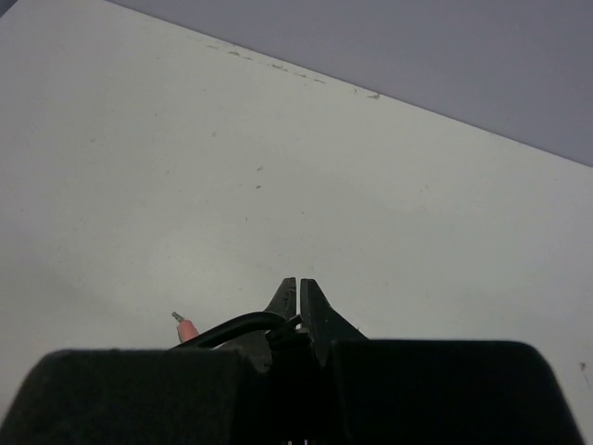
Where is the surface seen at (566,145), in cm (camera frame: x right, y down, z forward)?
(34.5, -10.4, 46.8)

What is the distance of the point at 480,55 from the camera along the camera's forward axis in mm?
417

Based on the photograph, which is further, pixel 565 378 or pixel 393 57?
pixel 393 57

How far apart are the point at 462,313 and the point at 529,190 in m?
0.19

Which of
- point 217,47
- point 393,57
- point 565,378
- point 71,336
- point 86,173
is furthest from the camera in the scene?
point 217,47

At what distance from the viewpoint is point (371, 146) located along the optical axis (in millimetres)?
506

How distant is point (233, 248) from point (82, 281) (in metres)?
0.19

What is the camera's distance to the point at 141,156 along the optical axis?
51.7 cm

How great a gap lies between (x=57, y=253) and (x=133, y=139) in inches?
7.34

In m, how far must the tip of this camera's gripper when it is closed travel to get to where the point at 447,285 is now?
0.34

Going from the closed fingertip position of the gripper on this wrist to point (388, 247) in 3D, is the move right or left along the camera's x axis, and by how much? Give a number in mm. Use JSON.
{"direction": "right", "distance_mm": 111}

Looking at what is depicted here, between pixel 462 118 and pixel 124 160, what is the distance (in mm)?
481

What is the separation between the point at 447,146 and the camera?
1.645ft

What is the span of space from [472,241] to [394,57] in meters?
0.26

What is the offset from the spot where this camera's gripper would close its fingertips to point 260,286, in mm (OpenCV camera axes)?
(-47, 52, 295)

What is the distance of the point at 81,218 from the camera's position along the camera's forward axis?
48.6cm

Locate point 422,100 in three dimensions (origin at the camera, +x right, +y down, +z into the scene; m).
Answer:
(0.172, -0.176, 0.513)

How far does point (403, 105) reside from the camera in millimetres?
528

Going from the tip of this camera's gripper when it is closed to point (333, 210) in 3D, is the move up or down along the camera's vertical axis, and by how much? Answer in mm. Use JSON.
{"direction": "up", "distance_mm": 42}

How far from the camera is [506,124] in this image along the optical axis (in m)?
0.48

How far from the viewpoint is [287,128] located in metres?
0.52

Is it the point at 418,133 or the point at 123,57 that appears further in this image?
the point at 123,57

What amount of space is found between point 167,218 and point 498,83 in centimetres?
44.9

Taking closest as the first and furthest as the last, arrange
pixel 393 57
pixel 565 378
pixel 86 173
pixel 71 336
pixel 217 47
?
pixel 565 378, pixel 71 336, pixel 393 57, pixel 86 173, pixel 217 47

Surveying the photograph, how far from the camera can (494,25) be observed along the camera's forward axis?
0.38 metres

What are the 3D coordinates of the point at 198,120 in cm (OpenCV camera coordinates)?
(-15.0, -15.3, 53.4)

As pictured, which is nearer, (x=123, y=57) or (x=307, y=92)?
(x=307, y=92)
